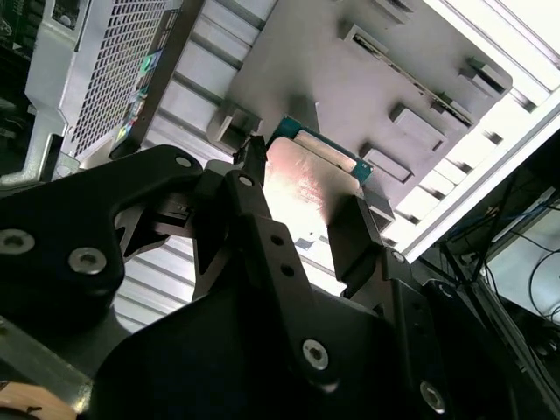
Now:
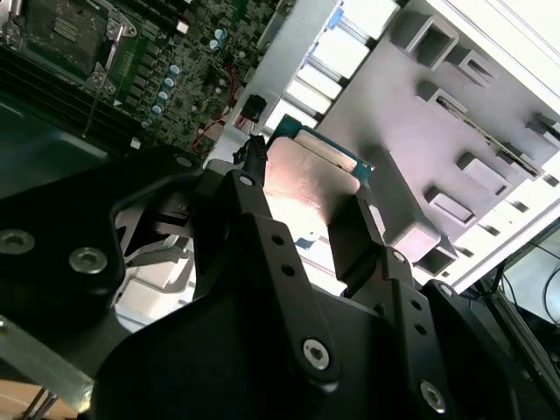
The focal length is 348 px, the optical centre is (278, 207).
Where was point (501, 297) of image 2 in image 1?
[485, 288]
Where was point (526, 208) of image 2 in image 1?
[470, 169]
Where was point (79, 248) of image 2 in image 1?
on the gripper
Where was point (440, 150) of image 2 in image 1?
[370, 101]
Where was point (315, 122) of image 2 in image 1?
[235, 71]
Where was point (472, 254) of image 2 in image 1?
[418, 220]
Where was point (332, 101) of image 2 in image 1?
[249, 46]
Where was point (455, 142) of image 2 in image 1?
[385, 91]
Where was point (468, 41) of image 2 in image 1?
out of view
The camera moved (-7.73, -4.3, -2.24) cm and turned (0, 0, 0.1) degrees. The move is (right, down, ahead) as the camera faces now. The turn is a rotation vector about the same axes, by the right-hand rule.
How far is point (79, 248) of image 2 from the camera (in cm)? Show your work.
In image 1: it moves with the camera, so can't triangulate
Depth by eye ≈ 6.6 cm
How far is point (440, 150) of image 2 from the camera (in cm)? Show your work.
In image 1: (370, 101)
Lens distortion: small
With the camera's turn undone = (370, 101) rotated by (0, 0, -0.1) degrees = (370, 101)
Parallax in x = 370 - 440 = -70 px
Pixels from centre = 370 - 278 = 92 px
Depth = (focal length * move right - pixels from centre * move ahead) / parallax = (348 * (-7.73) - 92 * (-2.24)) / (-70) = (-2690.04 - (-206.08)) / (-70) = -2483.96 / (-70) = 35.5 cm
